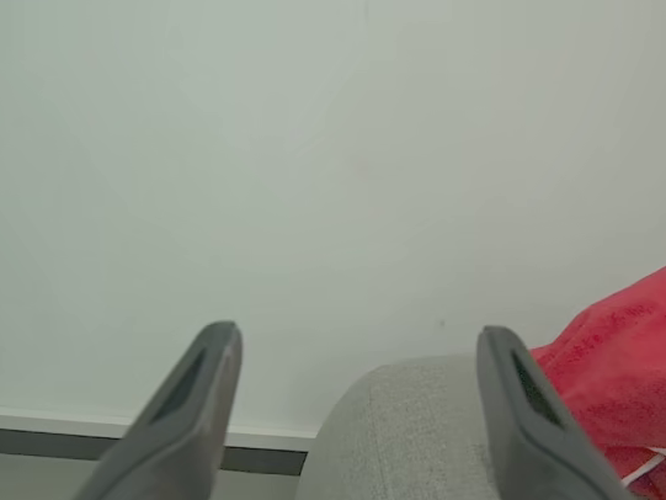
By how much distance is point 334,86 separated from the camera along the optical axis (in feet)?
2.12

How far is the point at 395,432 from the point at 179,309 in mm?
403

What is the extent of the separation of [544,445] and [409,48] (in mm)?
608

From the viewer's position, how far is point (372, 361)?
0.76 m

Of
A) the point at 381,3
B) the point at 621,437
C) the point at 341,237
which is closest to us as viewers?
the point at 621,437

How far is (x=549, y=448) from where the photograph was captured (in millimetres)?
75

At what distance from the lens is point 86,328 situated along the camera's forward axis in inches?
28.93

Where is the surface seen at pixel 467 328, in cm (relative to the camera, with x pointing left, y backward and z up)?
(-16.9, -75.0, -9.9)

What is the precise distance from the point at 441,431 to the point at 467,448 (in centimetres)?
2.4

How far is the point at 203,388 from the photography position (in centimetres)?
9.1

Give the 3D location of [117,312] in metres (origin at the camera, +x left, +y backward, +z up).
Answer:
(0.259, -0.729, -0.075)

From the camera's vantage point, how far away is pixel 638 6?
0.63 meters

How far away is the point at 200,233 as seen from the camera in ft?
2.29

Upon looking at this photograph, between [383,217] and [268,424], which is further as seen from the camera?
[268,424]

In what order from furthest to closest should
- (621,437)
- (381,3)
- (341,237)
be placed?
(341,237) > (381,3) > (621,437)

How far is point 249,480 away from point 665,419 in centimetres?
64.1

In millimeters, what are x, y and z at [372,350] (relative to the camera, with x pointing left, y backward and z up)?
(-49, -757, -128)

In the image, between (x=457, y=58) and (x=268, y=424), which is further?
(x=268, y=424)

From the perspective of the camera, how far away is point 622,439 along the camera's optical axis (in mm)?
286

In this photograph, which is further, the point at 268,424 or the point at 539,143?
the point at 268,424

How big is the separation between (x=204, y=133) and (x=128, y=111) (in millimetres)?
80

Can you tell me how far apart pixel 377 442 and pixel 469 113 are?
1.308 feet

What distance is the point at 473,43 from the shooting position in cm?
63.6
